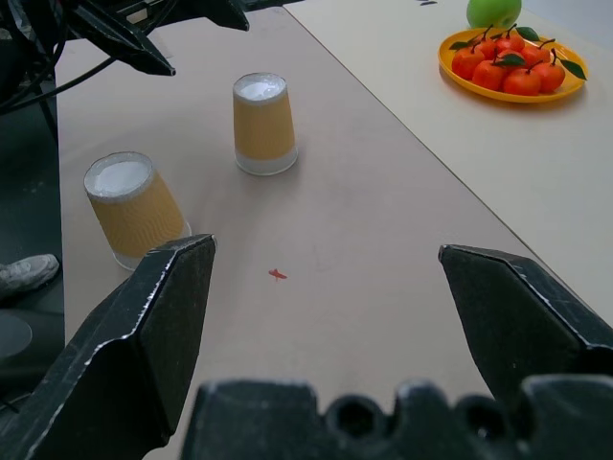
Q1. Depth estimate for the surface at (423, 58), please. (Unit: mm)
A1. 572mm or so.

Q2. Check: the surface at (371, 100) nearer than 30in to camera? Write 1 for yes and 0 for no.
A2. 1

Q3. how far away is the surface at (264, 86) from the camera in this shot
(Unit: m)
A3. Estimated at 0.360m.

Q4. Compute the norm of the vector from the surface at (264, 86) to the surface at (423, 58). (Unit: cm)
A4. About 32.9cm, straight-line.

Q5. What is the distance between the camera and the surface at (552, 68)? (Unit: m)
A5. Roughly 0.473m.

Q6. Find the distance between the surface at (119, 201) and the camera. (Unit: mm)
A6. Its depth is about 270mm.

